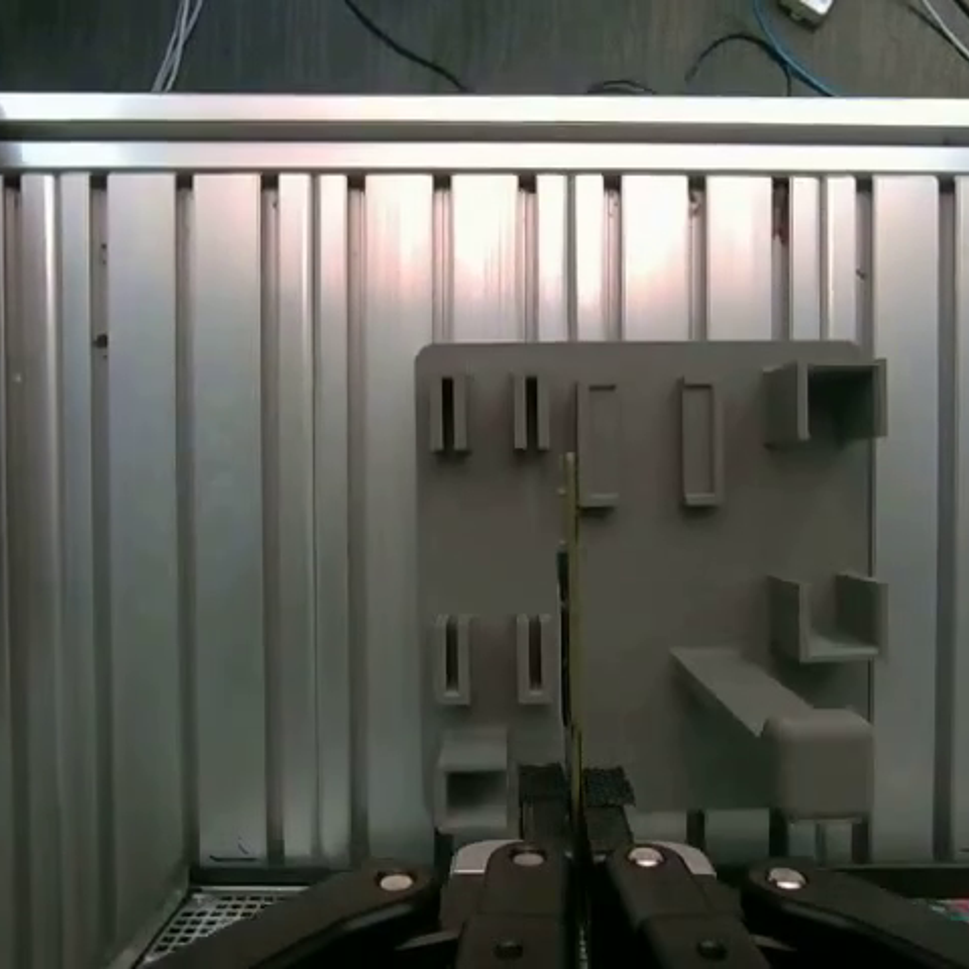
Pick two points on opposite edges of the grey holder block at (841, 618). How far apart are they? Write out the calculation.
Physical size: about 4.9 cm
Endpoints: (768, 618), (885, 618)
Size in the image = 885 - 768 = 117 px
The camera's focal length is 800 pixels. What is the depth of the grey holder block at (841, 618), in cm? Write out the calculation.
Depth = focal length * physical size / size in the image = 800 * 4.9 / 117 = 33.5 cm
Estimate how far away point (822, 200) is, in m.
0.38
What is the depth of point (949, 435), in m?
0.38
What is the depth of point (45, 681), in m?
0.37
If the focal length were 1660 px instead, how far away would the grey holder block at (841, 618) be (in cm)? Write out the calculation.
Depth = focal length * physical size / size in the image = 1660 * 4.9 / 117 = 69.5 cm
